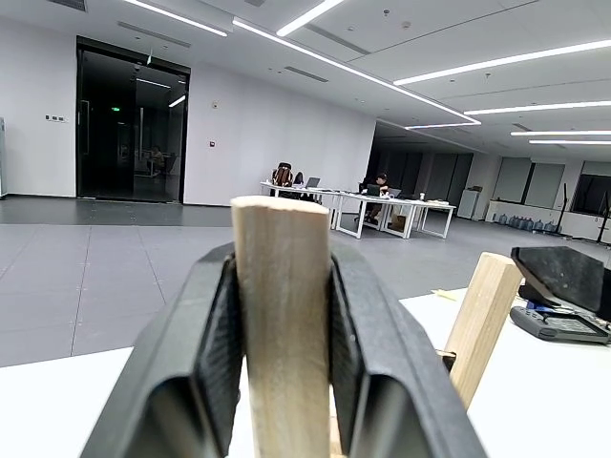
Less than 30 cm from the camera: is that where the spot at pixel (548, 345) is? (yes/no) no
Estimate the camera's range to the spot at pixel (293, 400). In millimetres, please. Maybe 82 mm.
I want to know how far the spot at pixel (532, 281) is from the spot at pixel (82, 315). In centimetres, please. About 185.3 cm apart.
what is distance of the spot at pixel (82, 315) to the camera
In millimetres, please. That's 1484 mm.
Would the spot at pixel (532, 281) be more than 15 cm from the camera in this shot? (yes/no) yes
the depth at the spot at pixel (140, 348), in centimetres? 6.1 cm or so.
